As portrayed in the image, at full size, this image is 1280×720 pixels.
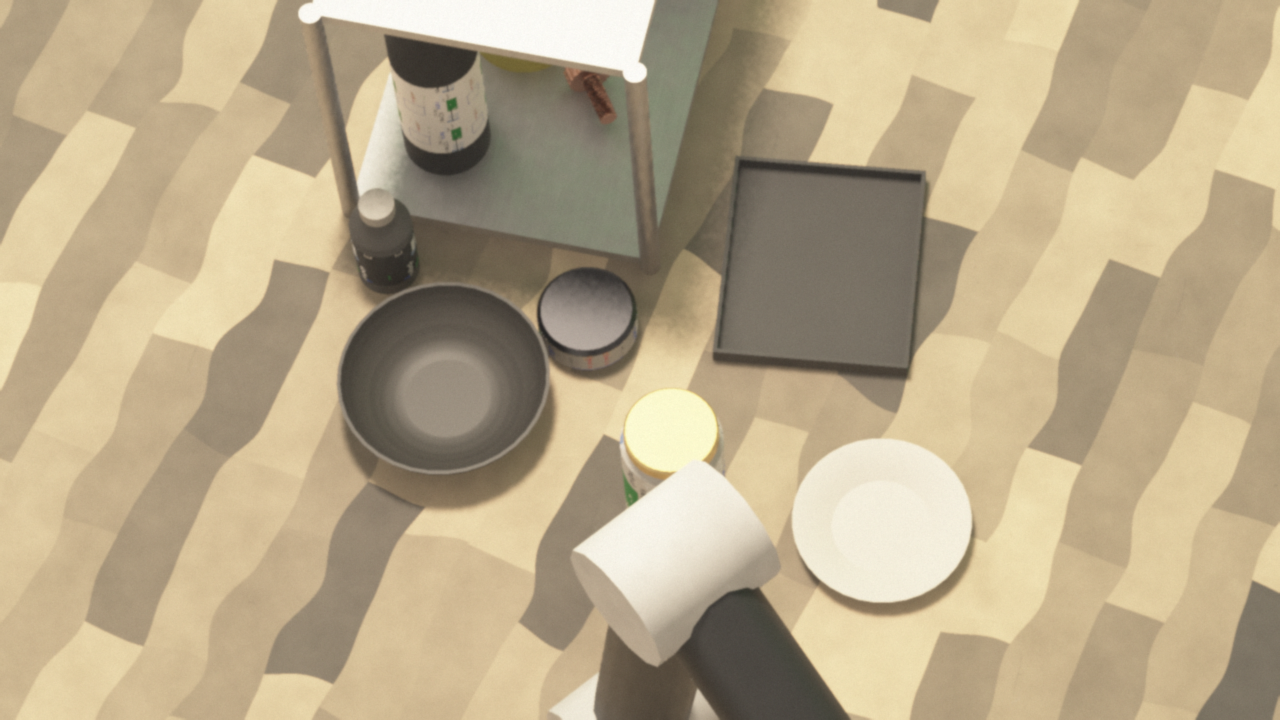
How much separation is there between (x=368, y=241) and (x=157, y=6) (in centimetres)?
36.3

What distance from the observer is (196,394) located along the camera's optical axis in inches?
137.42

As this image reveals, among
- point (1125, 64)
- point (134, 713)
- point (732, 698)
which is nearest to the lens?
point (732, 698)

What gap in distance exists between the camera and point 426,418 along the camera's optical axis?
11.376ft

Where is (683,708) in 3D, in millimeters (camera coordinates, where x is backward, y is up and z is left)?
(-3093, -262, -33)

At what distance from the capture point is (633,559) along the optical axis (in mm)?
2778

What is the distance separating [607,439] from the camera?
3.456 metres

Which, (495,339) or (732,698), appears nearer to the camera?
(732,698)

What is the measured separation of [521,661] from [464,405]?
0.237 metres

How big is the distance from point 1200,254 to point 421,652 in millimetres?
748

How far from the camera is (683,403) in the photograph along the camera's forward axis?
331.1cm

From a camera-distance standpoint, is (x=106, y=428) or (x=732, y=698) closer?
(x=732, y=698)

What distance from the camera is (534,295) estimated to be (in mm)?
3520

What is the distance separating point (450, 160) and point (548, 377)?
9.06 inches

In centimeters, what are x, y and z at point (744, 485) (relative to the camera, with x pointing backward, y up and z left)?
(-343.3, -10.5, -8.7)

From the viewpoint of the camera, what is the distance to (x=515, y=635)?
11.092 feet

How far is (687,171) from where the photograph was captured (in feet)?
11.704
